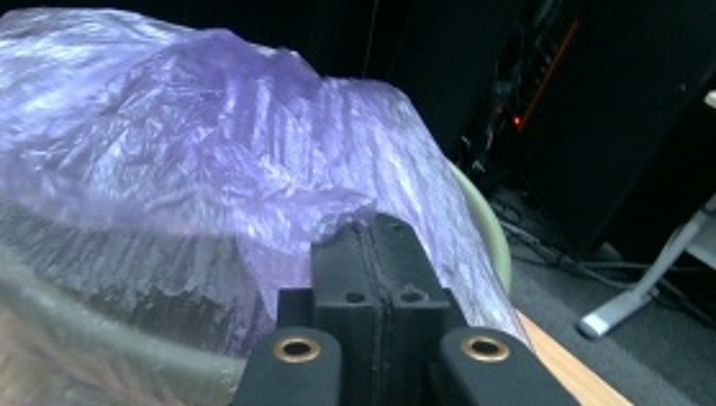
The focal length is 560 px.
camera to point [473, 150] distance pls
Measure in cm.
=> 200.4 cm
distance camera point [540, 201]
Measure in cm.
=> 207.3 cm
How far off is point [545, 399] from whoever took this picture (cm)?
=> 6.3 cm
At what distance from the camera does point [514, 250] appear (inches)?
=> 78.6 in
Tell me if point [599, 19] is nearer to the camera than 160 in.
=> Yes
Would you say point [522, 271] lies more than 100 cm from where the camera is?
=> Yes
